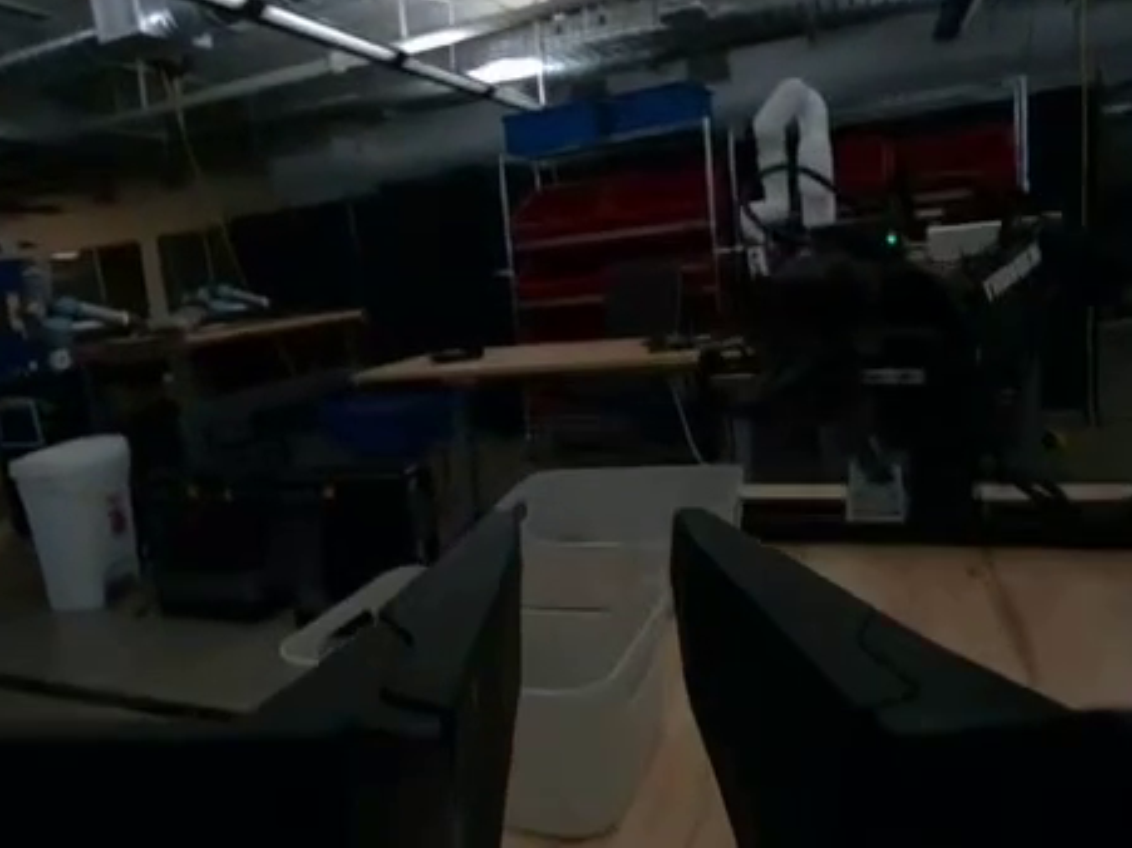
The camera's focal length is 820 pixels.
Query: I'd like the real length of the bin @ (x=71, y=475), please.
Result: 1.9 ft
